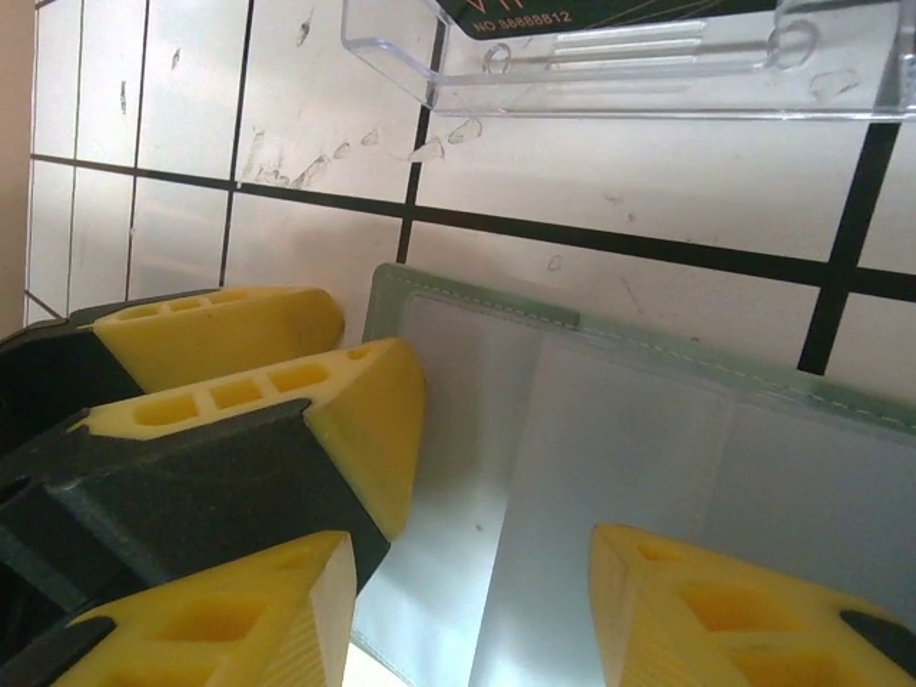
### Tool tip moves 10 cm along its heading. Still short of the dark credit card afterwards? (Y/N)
N

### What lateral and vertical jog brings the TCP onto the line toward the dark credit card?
right: 0.4 cm and up: 8.2 cm

